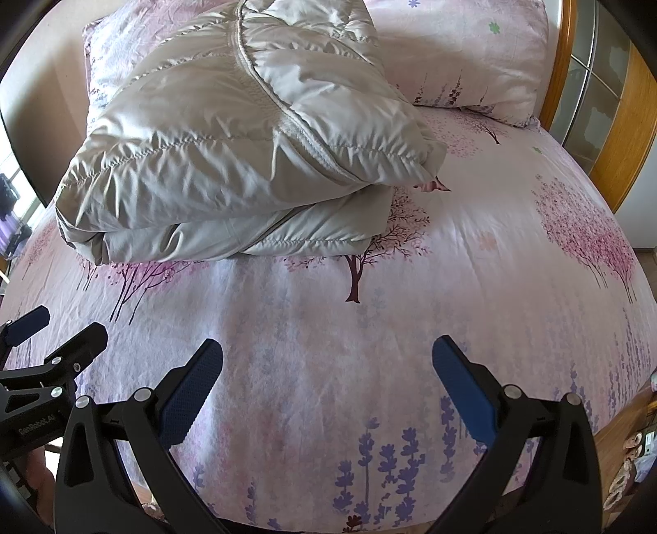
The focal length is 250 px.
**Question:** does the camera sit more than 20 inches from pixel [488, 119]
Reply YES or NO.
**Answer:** NO.

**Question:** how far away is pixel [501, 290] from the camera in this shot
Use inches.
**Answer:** Approximately 5.8 inches.

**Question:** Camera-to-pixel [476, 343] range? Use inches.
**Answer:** Approximately 5.2 inches.

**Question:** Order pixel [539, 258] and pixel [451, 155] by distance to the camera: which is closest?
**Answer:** Pixel [539, 258].

